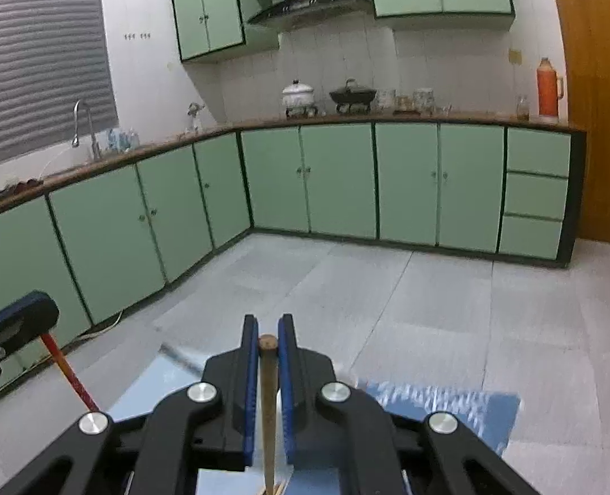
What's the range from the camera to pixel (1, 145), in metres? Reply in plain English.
About 1.3 metres from the camera.
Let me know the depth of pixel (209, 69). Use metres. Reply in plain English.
About 2.6 metres from the camera.
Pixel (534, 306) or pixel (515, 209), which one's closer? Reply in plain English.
Pixel (534, 306) is in front.
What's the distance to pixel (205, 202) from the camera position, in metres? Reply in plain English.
Roughly 2.0 metres from the viewpoint.
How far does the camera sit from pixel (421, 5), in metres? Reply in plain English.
Maybe 1.4 metres.
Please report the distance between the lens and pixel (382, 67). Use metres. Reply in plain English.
The depth is 2.1 metres.
